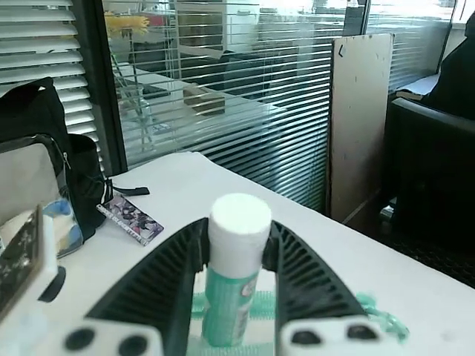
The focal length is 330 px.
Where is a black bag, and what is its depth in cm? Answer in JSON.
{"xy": [32, 110], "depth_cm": 40.5}
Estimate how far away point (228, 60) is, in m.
0.84
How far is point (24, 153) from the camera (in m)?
0.41
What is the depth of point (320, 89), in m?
1.15
